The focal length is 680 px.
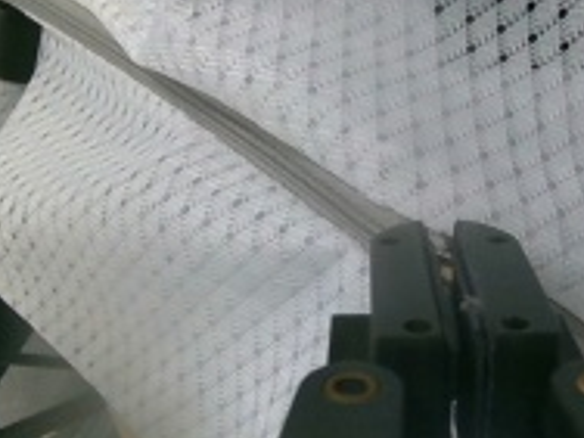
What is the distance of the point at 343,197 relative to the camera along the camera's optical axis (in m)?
0.130

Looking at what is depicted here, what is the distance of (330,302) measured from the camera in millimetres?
132

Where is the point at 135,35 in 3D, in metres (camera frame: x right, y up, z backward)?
(-0.033, 0.039, -0.150)

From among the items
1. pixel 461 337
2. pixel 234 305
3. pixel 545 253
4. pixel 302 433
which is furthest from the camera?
pixel 234 305

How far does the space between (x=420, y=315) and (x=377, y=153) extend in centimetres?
6.2

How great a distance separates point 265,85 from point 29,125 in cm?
7.2

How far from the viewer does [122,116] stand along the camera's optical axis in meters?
0.167

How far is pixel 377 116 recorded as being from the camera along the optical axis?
14.9 centimetres

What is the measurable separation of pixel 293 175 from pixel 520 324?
6.7cm

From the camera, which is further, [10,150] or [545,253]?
[10,150]

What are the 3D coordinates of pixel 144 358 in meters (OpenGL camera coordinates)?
(-0.033, -0.032, -0.160)

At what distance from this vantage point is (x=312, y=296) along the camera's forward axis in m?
0.133

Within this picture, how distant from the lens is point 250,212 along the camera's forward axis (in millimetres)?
139

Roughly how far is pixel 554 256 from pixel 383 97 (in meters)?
0.055

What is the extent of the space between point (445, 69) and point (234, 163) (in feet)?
0.177

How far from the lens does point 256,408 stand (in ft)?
0.467

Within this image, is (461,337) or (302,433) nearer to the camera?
(302,433)

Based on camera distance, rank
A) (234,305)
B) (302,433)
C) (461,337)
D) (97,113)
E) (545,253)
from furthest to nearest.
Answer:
1. (97,113)
2. (234,305)
3. (545,253)
4. (461,337)
5. (302,433)

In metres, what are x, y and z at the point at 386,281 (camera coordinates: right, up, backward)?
(0.012, -0.008, -0.087)

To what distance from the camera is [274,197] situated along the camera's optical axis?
0.136 m

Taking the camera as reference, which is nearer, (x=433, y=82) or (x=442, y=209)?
(x=442, y=209)

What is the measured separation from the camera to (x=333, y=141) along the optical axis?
5.34 inches
